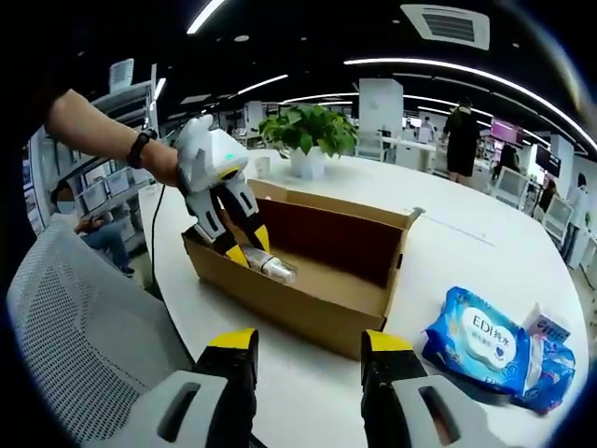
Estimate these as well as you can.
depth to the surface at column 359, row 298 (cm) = 26.2
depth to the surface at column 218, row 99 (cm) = 458.6
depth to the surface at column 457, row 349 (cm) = 14.2
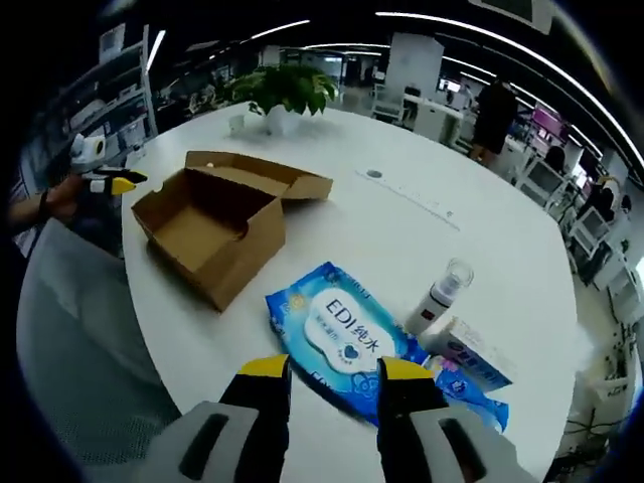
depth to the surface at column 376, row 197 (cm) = 44.8
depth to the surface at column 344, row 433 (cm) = 17.4
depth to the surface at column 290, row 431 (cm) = 17.2
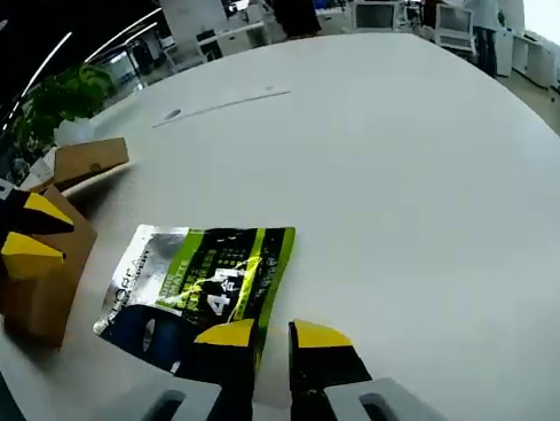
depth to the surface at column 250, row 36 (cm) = 246.3
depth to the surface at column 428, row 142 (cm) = 20.7
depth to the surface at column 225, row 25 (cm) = 399.8
